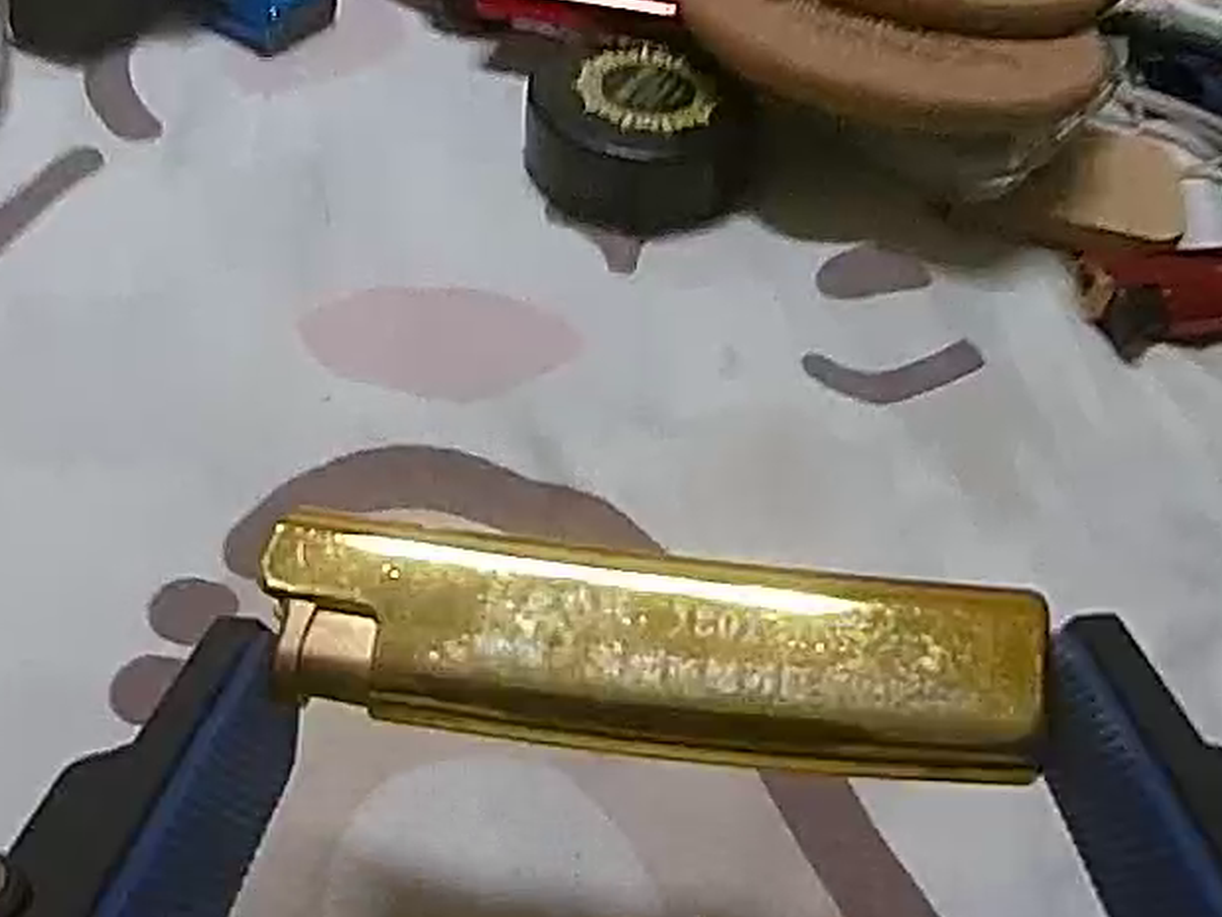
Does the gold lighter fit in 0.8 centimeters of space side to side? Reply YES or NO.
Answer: NO
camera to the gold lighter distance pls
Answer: 11.0 centimeters
